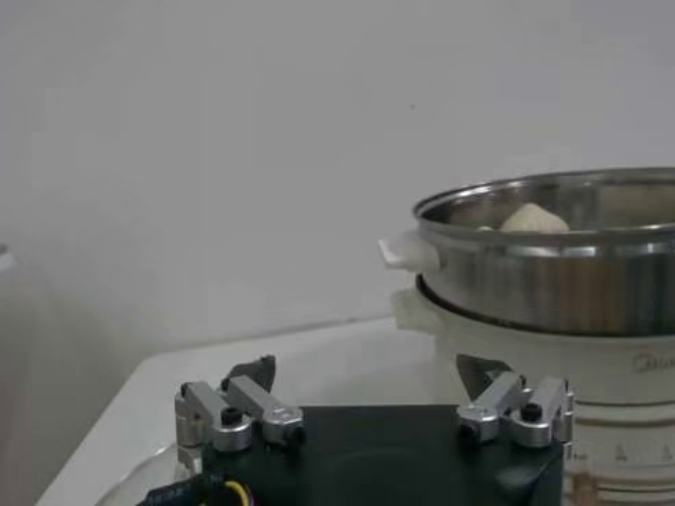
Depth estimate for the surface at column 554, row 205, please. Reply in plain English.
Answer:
Depth: 512 mm.
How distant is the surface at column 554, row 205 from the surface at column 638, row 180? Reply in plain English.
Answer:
Roughly 85 mm.
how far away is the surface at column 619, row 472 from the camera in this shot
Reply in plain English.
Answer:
Around 316 mm.
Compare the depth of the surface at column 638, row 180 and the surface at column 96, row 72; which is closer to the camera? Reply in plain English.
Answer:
The surface at column 638, row 180 is closer.
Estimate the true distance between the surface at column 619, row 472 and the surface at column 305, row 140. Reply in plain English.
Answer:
Roughly 538 mm in a straight line.
